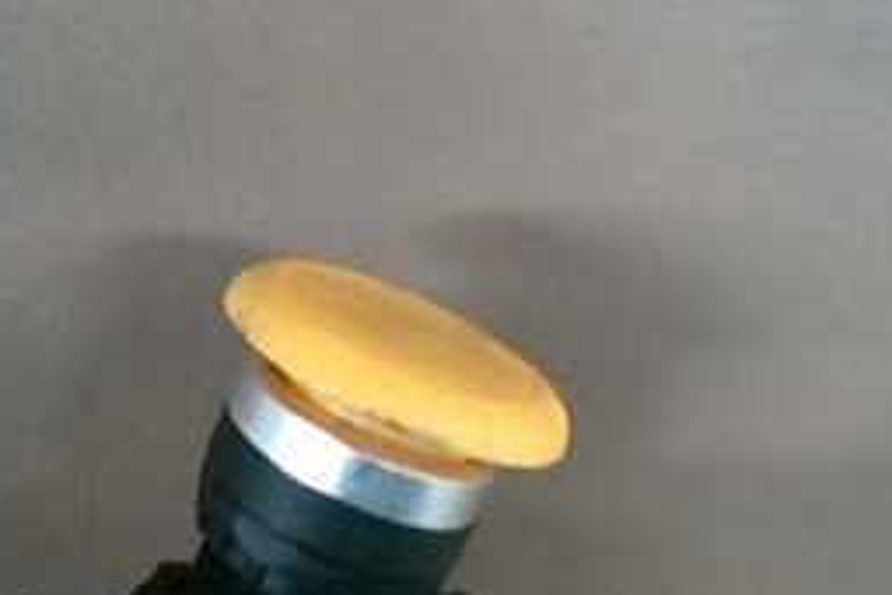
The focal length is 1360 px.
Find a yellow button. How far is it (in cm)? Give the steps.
Position in the image: (386, 358)
Opposite edges: (231, 284), (562, 450)
Apparent size = √((562 − 231)² + (450 − 284)²) = 370 px
True size ≈ 3.9 cm
Depth = focal length × true size ÷ apparent size = 1360 × 3.9 ÷ 370 = 14.3 cm
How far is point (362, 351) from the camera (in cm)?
13.7
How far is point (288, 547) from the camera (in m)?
0.137
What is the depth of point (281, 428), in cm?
13.6
